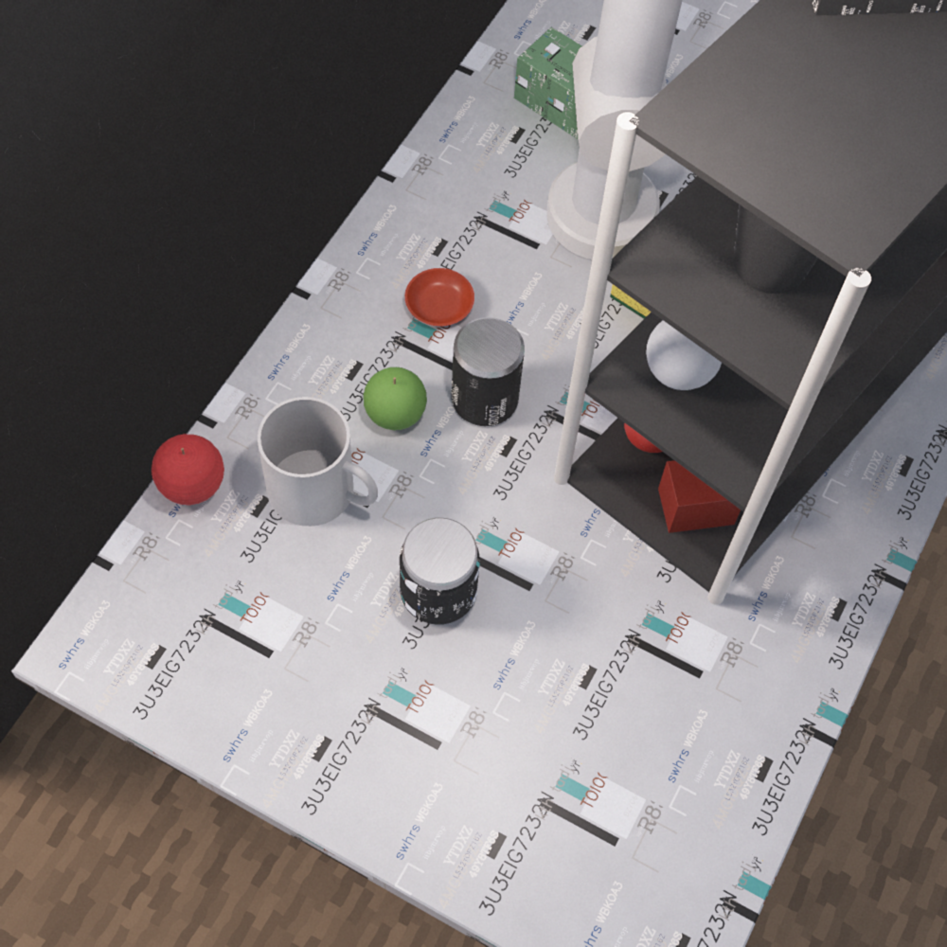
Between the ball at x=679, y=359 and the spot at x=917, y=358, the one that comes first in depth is the ball at x=679, y=359.
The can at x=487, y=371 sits 1.55 m from the camera.
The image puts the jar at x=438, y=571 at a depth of 1.46 m.
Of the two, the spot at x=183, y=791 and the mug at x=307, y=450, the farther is the spot at x=183, y=791.
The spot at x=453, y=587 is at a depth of 1.46 m.
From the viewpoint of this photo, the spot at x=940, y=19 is 1.17 m away.
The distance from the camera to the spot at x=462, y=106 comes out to 1.86 m.
